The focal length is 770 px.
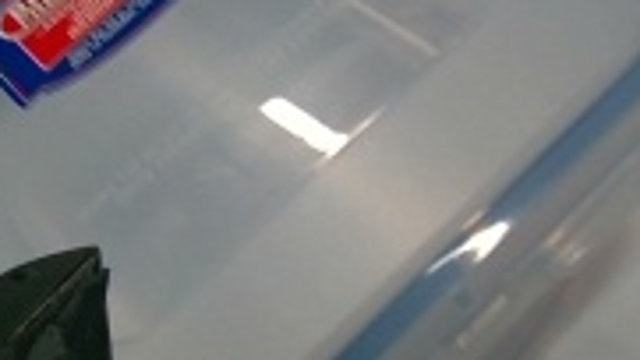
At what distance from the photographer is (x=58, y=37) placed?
0.476 ft

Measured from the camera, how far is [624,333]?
0.15 meters

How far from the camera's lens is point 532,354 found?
0.15 m

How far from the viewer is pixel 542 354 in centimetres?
15.3
